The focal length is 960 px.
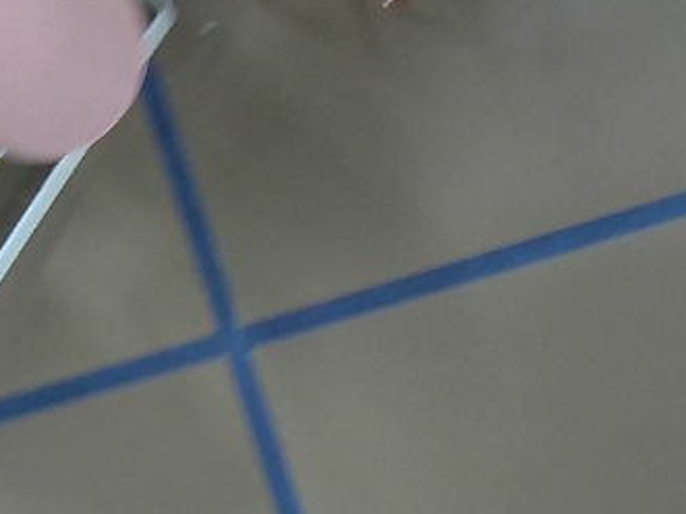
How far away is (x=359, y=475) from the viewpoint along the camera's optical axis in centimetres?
37.5

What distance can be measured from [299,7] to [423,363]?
15.2 cm

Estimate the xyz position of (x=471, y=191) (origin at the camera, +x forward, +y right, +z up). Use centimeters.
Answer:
(38.9, 5.1, 2.6)

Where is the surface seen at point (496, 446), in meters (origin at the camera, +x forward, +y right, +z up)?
(0.376, 0.060, -0.075)

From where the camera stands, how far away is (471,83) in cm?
39.4

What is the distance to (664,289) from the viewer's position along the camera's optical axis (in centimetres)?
38.5

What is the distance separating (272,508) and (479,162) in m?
0.160

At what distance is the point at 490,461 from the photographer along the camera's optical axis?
37.6 centimetres

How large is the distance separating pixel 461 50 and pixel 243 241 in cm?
11.6

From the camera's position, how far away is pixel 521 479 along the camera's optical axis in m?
0.375

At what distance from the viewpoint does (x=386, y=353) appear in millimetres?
381

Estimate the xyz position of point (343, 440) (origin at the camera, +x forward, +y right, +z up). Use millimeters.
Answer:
(376, 0, -72)

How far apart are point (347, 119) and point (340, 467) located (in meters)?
0.139

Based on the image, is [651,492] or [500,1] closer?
[651,492]

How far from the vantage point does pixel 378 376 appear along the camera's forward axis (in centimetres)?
38.0

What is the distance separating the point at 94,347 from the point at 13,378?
0.034 metres

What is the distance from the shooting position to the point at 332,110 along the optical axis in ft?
1.288

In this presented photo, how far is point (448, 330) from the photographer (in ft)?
1.253

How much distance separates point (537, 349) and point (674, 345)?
0.054 metres
